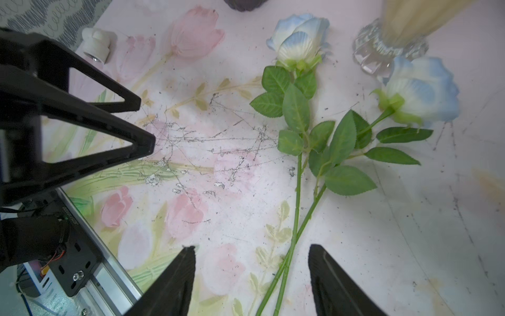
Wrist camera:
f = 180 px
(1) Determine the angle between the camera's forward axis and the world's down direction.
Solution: 15°
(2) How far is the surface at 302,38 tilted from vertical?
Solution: 51°
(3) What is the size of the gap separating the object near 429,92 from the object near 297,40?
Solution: 8 cm
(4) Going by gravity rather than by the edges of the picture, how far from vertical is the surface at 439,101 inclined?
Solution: 50°
